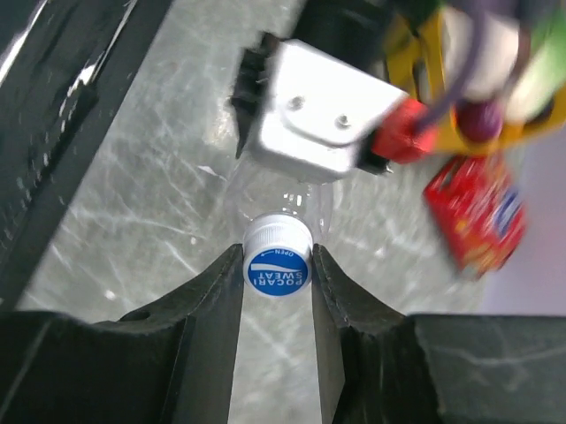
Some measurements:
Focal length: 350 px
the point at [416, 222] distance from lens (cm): 58.8
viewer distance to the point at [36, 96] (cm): 34.2
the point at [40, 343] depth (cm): 3.3
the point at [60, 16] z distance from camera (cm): 34.8
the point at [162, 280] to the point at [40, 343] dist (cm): 40.0
